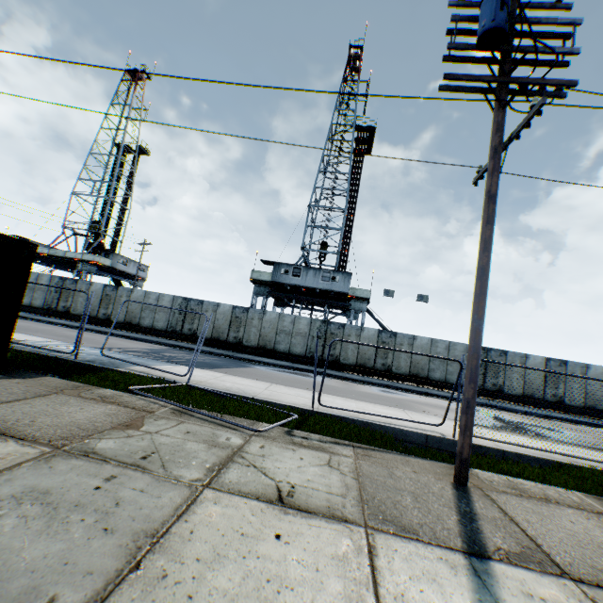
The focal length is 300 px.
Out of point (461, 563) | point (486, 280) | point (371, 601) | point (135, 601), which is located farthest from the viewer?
point (486, 280)

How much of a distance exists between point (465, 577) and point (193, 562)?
2.48 metres

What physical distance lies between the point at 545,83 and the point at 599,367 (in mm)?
22244

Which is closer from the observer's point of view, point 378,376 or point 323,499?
point 323,499

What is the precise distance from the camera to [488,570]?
296 centimetres

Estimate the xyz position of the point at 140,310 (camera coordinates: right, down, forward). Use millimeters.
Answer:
(-12729, 709, 23891)

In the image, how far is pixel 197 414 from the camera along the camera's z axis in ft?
20.4

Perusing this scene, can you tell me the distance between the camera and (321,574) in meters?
2.54

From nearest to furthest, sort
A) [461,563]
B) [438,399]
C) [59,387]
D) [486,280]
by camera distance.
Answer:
[461,563] → [486,280] → [59,387] → [438,399]

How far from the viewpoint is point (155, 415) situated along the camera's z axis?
18.8ft

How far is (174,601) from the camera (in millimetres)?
2068

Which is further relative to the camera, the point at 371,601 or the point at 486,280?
the point at 486,280

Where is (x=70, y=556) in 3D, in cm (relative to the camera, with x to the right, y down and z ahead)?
(-175, 193, 228)

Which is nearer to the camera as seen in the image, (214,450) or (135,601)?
(135,601)

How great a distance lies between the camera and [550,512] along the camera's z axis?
4516 millimetres

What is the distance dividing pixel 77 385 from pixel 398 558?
708 centimetres

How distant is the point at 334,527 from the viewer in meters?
3.22

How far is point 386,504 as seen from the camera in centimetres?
389

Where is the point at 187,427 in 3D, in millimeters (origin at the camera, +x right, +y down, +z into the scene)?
(-2027, 2246, 5383)

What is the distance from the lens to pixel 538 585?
2.87m

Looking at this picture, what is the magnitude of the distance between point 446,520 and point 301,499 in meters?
1.83

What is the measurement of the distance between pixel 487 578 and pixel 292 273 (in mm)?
24506

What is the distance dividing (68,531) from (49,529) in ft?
0.48
